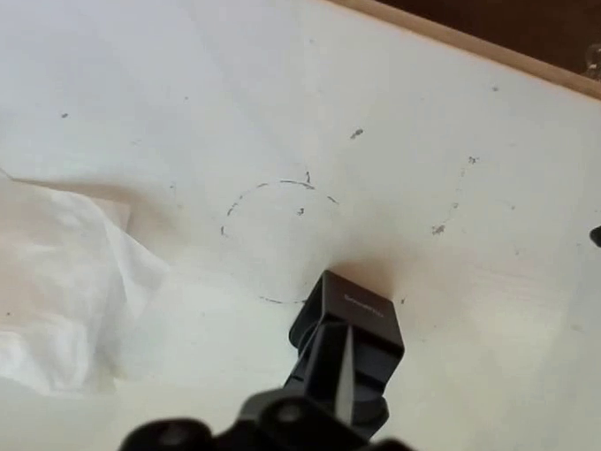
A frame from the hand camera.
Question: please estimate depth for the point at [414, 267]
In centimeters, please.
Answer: Approximately 38.1 cm

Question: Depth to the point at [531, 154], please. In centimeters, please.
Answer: Approximately 35.8 cm

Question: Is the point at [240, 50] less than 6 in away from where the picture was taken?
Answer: No

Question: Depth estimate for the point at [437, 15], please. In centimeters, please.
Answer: Approximately 115.7 cm

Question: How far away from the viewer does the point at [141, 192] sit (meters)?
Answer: Approximately 0.374 m

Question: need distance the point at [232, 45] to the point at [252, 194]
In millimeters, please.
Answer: Approximately 79 mm

